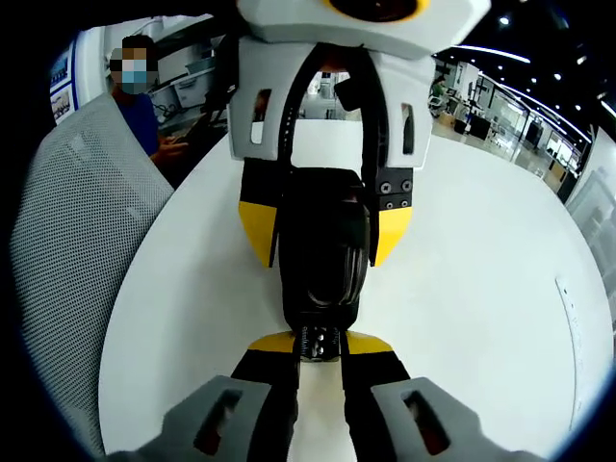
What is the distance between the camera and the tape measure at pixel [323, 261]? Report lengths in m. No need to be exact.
Roughly 0.09 metres from the viewpoint.
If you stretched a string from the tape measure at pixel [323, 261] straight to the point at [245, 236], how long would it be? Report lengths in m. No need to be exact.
Straight line: 0.12 metres.
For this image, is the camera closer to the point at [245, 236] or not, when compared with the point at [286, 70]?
no
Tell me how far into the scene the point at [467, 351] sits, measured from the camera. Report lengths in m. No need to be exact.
The depth is 0.11 metres.
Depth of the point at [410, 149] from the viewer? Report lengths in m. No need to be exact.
Roughly 0.09 metres.
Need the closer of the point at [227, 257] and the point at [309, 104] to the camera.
The point at [227, 257], I think.
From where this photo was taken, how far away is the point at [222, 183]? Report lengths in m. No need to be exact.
I'd say 0.25 metres.
